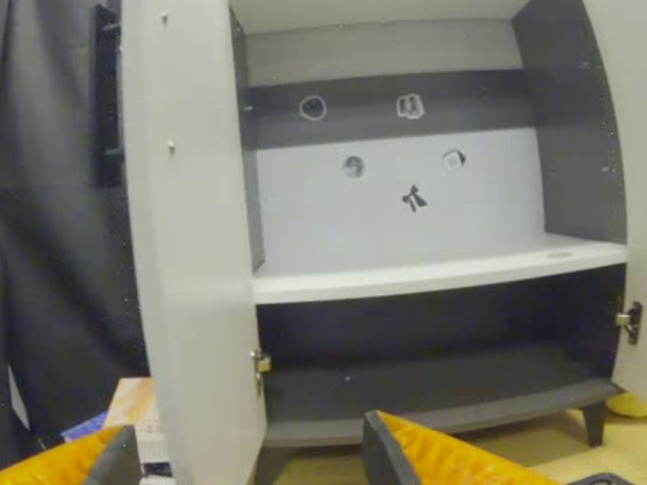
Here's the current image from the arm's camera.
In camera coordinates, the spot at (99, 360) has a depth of 94.6 cm.
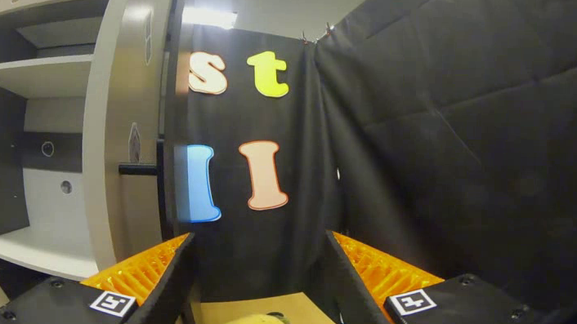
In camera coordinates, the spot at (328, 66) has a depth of 117.0 cm.
